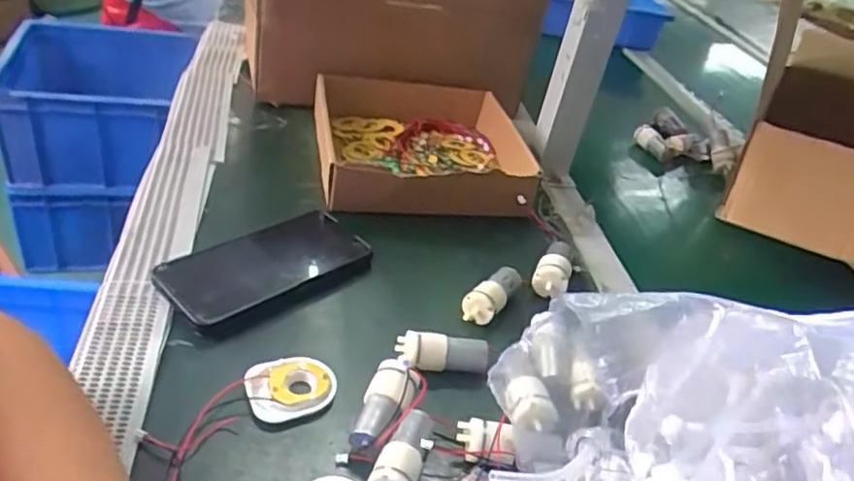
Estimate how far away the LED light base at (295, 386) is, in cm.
44.0
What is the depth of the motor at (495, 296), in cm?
54.1
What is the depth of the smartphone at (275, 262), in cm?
52.4
